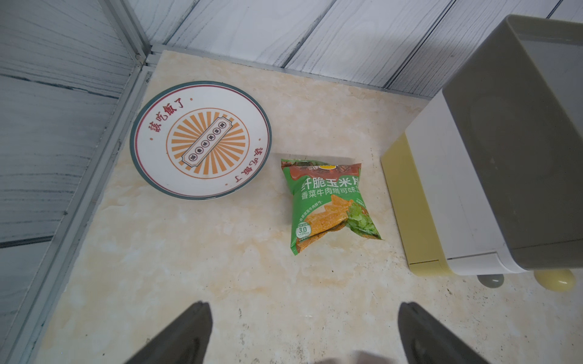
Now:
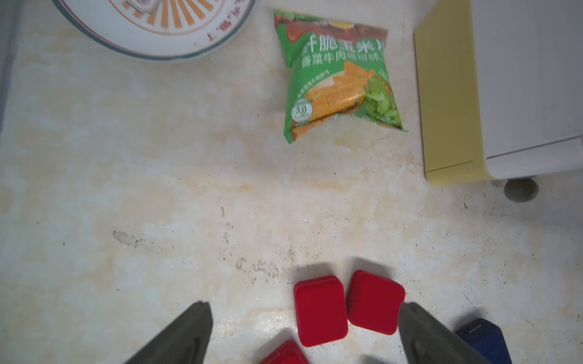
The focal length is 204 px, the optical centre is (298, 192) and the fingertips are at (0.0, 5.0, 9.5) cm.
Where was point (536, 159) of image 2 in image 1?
[477, 264]
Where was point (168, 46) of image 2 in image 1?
[207, 188]
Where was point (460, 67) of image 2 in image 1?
[414, 190]
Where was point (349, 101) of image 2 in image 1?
[337, 222]
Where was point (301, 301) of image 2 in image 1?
out of view
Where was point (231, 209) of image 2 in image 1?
[247, 310]
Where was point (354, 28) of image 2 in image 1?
[336, 169]
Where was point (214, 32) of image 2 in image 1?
[239, 175]
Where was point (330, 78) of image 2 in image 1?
[322, 206]
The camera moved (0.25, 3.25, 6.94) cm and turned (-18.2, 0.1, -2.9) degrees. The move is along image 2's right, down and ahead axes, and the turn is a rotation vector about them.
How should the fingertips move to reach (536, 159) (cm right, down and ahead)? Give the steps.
Same point in image 1: (477, 264)
Lens distortion: small
Without the rotation = (477, 264) rotated by (18.2, -0.1, 2.9) degrees = (463, 205)
Shift in x = 463 - 536 = -73 px
Pixels from centre = 463 - 298 = 165 px
Depth = (focal length * move right - pixels from centre * move ahead) / shift = (204 * 0.25 - 165 * 6.94) / (-73) = (51 - 1145.1) / (-73) = -1094.1 / (-73) = 15.0 cm
Right of the camera = (x - centre x) * depth / focal length = (536 - 298) * 15.0 / 204 = 17.5 cm
Down from the camera = (y - centre y) * depth / focal length = (159 - 192) * 15.0 / 204 = -2.4 cm
Offset = (right, down, depth) - fingertips = (17.5, -2.4, 15.0) - (0.0, 5.0, 9.5) = (17.5, -7.4, 5.5) cm
Between the fingers? no
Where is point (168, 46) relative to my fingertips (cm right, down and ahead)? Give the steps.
Same point in image 1: (207, 188)
Lens distortion: small, but non-square pixels can throw off triangulation
Depth ≈ 20.8 cm
Right of the camera ≈ -13.3 cm
Down from the camera ≈ -14.0 cm
Offset = (right, down, depth) - fingertips = (-13.3, -14.0, 20.8) - (0.0, 5.0, 9.5) = (-13.3, -19.0, 11.3) cm
Between the fingers? no
